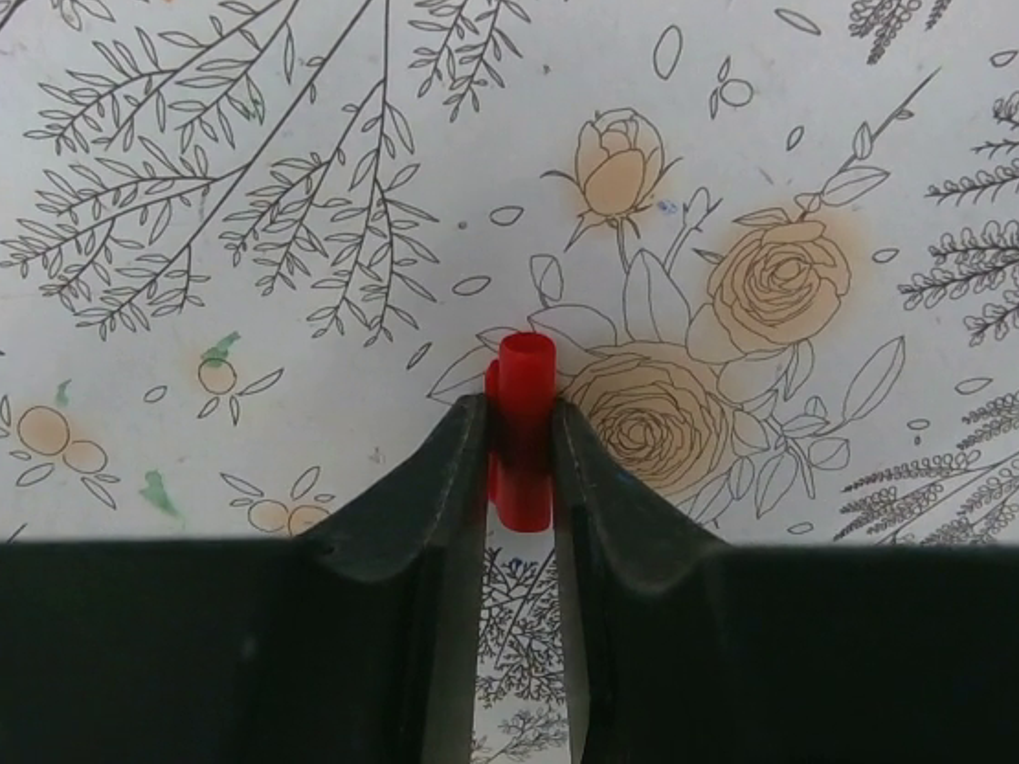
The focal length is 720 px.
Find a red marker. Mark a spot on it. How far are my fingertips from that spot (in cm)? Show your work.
Where the fingertips would meet: at (520, 417), depth ≈ 14.9 cm
Red marker: at (524, 373), depth ≈ 13.7 cm
Forward = object depth - fingertip depth = 13.7 - 14.9 = -1.2 cm
Right of the fingertips ≈ 0.1 cm
Down from the fingertips ≈ -1.0 cm
Straight-line distance = √(forward² + right² + down²) = √((-1.2)² + 0.1² + (-1.0)²) = 1.6 cm
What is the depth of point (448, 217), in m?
0.13
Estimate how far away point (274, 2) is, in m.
0.12
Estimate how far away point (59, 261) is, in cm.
13.8
